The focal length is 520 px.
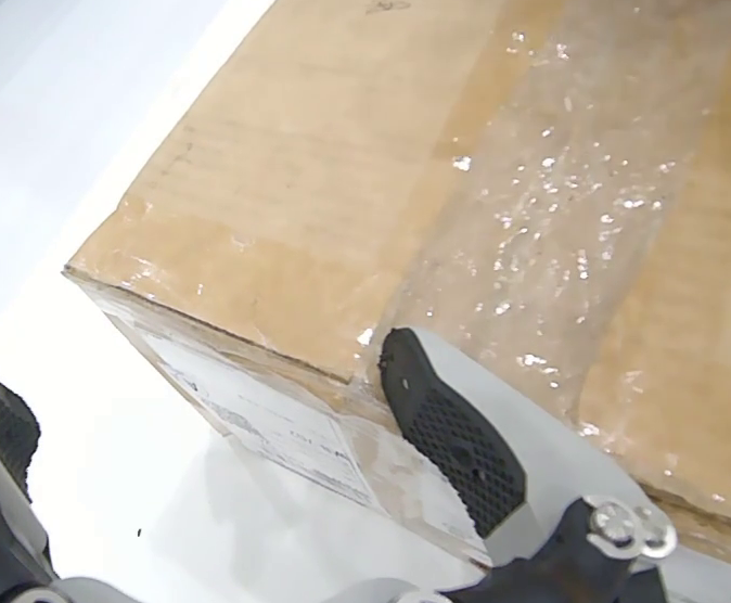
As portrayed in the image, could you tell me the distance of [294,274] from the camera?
130 millimetres

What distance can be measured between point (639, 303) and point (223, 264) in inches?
3.64

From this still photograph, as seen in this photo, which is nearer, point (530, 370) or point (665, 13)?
point (530, 370)

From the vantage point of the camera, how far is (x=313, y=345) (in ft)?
0.39

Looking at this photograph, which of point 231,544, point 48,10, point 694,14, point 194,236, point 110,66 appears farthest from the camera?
point 48,10

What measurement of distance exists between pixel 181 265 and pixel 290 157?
0.05 meters

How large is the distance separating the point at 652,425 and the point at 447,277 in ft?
0.16

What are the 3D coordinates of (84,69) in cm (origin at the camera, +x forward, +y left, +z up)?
(167.4, 99.4, 84.7)

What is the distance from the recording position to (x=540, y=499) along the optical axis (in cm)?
8.5

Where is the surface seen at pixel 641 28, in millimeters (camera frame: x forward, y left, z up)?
(173, -82, 82)

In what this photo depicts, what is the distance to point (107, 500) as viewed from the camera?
0.26 m

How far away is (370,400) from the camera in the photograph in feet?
0.39

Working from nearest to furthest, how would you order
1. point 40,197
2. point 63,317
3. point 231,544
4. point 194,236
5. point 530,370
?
point 530,370 < point 194,236 < point 231,544 < point 63,317 < point 40,197

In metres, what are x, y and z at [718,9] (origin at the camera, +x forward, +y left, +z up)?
(0.175, -0.106, 0.088)

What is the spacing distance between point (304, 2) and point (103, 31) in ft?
6.84

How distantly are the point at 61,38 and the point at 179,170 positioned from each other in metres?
2.26

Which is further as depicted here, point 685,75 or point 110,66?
point 110,66

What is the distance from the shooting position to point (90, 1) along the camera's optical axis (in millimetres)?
1943

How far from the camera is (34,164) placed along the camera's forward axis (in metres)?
1.44

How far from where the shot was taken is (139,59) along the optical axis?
166.2 cm

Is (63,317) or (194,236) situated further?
(63,317)

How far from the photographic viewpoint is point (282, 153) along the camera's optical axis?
0.506 feet

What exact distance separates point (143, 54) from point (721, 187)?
6.372 ft
